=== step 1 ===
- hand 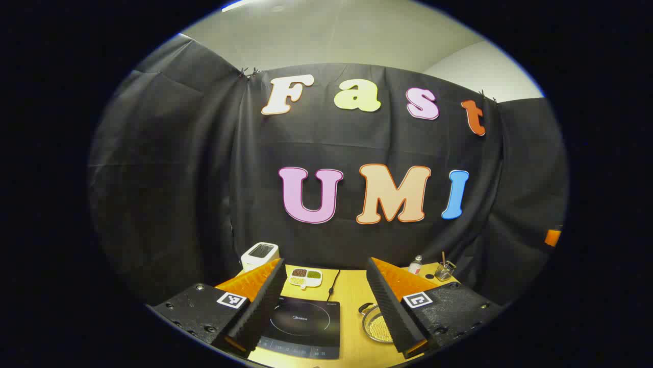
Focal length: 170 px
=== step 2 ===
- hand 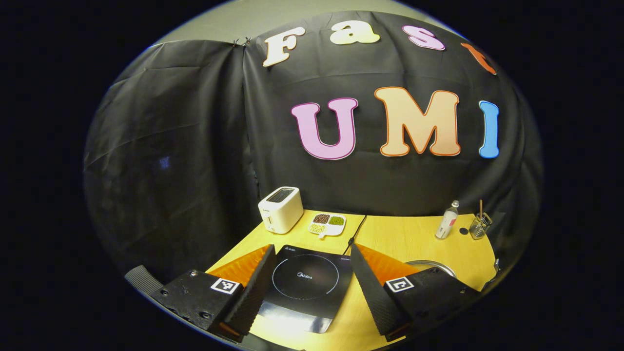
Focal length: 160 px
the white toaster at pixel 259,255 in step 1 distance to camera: 60.4 cm
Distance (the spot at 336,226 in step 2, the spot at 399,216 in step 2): 29.7 cm
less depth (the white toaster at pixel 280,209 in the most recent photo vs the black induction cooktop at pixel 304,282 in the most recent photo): the black induction cooktop
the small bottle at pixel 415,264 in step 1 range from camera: 57.6 cm
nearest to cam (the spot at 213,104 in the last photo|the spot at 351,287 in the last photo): the spot at 351,287 in the last photo
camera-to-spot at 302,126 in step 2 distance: 63.6 cm
